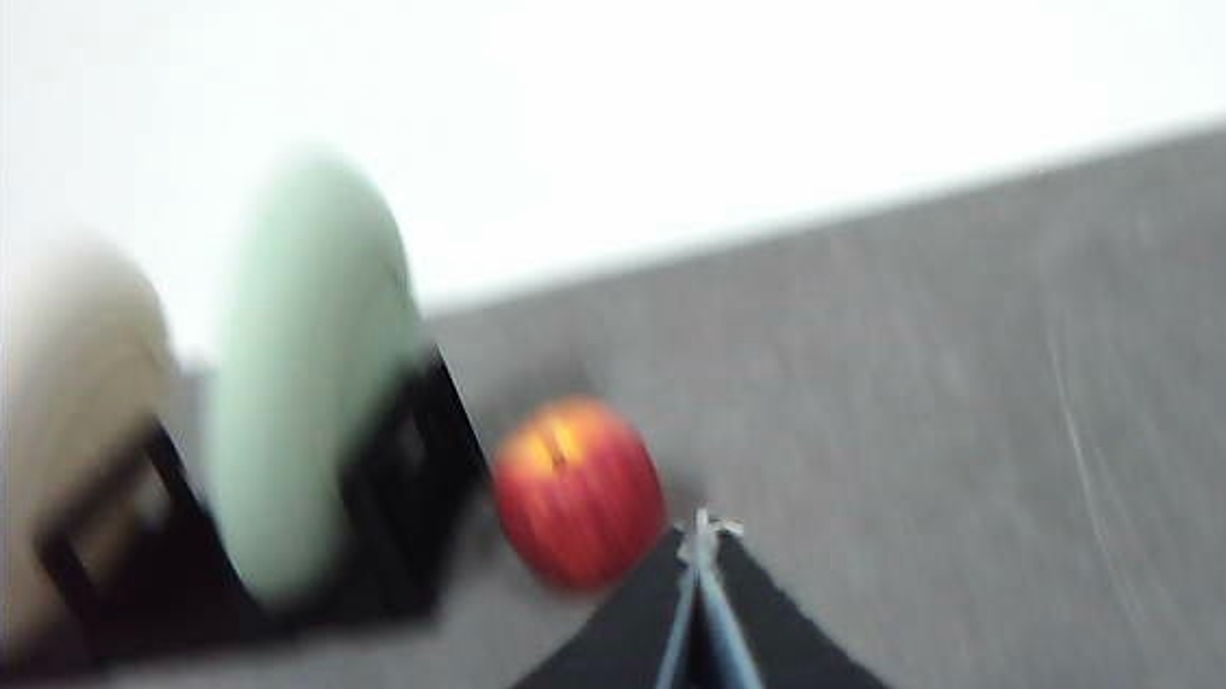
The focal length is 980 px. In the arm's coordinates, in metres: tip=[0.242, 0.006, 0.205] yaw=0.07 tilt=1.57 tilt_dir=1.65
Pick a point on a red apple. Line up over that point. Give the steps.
Red apple: at (583, 511)
Spot straight below the gripper: below the picture
Error right in the picture ≈ -0.081 m
Error up in the picture ≈ 0.239 m
Picture right, in the arm's axes = (cos(yaw), sin(yaw)) = (cos(0.07), sin(0.07)) = (0.998, 0.070)
Picture up, in the arm's axes = (-sin(yaw), cos(yaw)) = (-0.070, 0.998)
Move = error right * picture right + error up * picture up = -0.081 * (0.998, 0.070) + 0.239 * (-0.070, 0.998) = (-0.098, 0.233) m
Goal = tip + move = (0.242, 0.006) + (-0.098, 0.233) = (0.144, 0.239) m
Length of the move = sqrt((-0.098)^2 + 0.233^2) = 0.253 m
Lined up to begin with (within 0.02 m)? 0.253 >= 0.02, so no
